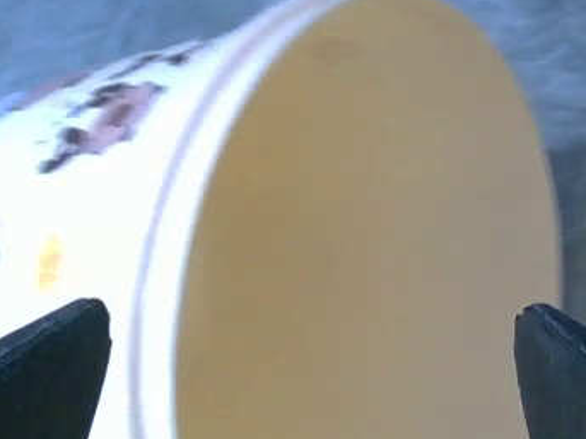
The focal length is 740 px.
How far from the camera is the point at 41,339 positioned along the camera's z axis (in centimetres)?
12.1

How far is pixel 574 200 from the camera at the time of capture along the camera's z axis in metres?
0.346

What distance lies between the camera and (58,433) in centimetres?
12.6

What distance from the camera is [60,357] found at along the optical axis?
0.127 m

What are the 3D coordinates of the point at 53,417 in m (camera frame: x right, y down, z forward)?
(-0.039, 0.033, 0.124)

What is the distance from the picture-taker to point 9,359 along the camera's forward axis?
11.0cm

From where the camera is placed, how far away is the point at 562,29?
350mm

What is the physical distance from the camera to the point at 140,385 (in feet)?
0.537

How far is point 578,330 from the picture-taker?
0.117 meters

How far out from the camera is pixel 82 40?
584 millimetres
